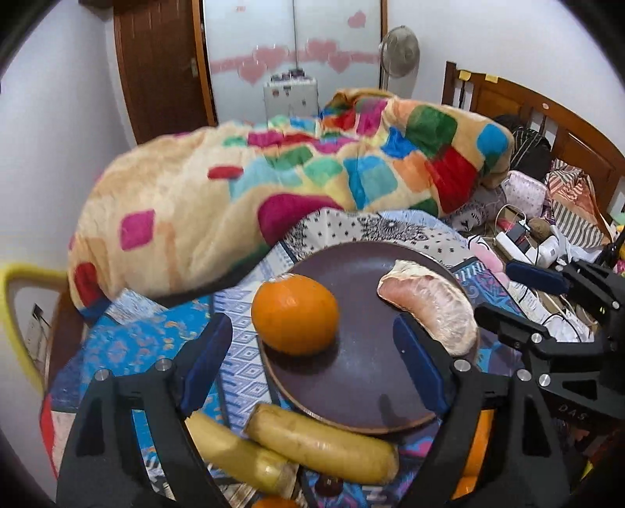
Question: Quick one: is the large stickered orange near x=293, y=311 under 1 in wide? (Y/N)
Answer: N

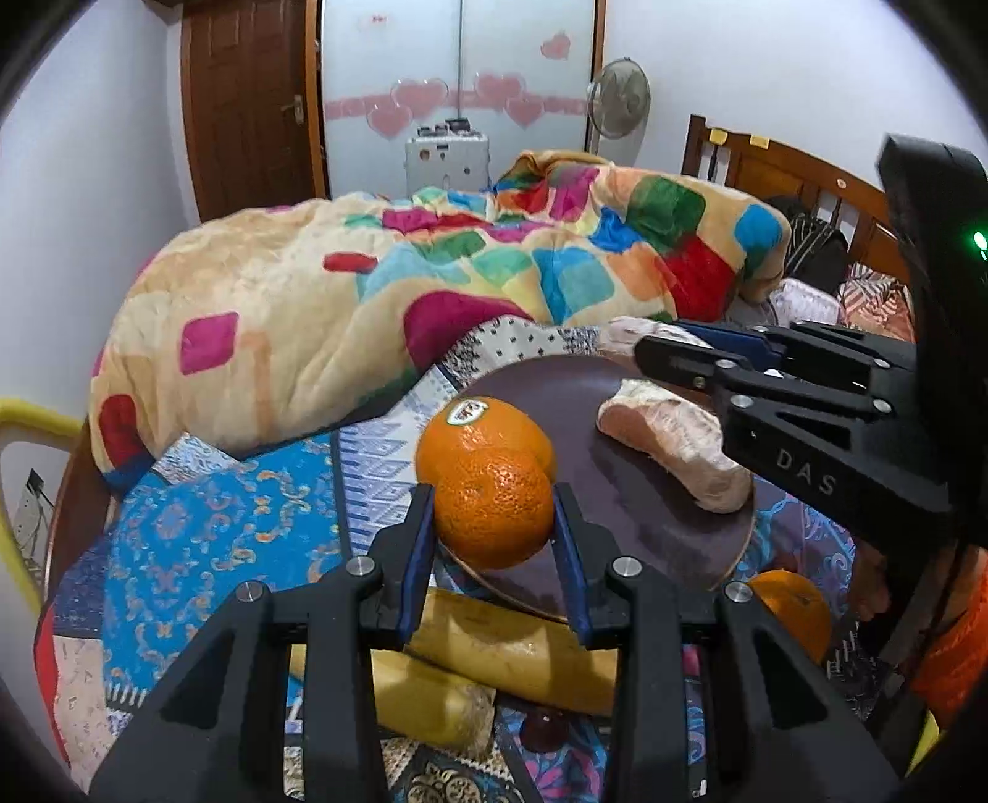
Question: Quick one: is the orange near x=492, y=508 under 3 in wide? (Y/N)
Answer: Y

